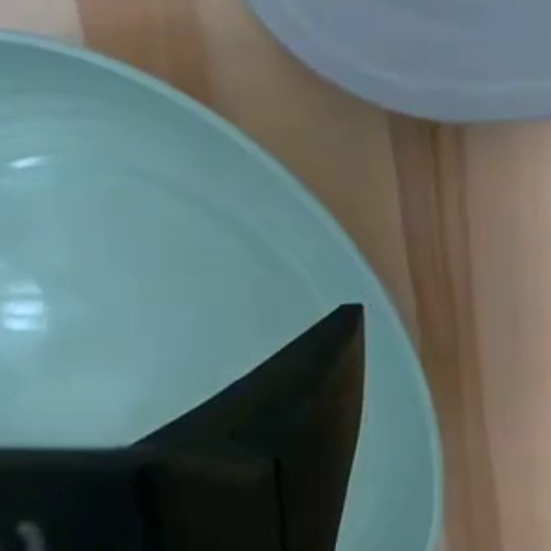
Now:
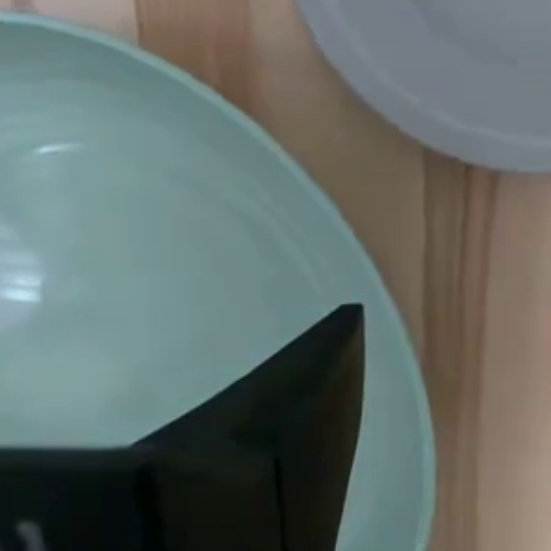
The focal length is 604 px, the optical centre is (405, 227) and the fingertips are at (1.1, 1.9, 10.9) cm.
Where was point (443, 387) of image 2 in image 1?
[443, 364]
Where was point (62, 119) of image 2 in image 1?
[31, 131]
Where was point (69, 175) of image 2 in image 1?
[49, 189]
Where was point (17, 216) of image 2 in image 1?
[5, 236]
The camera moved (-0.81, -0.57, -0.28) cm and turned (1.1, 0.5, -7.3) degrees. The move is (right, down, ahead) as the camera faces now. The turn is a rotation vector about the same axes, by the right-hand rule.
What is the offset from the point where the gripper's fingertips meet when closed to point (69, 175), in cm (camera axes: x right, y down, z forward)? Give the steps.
Match in image 1: (49, 189)
Lens distortion: small
Corrected for the turn = (49, 189) rotated by (-1.1, -0.5, 7.3) degrees = (50, 155)
Parallax in y = 155 − 175 = -20 px
Pixels from centre = 155 − 227 = -72 px
Depth = (focal length × move down − pixels from centre × move ahead) / parallax = (604 × (-0.57) − (-72) × (-0.28)) / (-20) = (-344.28 − 20.16) / (-20) = -364.44 / (-20) = 18.2 cm
Right of the camera = (x − centre x) × depth / focal length = (69 − 405) × 18.2 / 604 = -10.1 cm
Down from the camera = (y − centre y) × depth / focal length = (175 − 227) × 18.2 / 604 = -1.6 cm
From the fingertips = (right, down, depth) − fingertips = (-10.1, -1.6, 18.2) − (1.1, 1.9, 10.9) = (-11.2, -3.5, 7.3) cm
Between the fingers? no
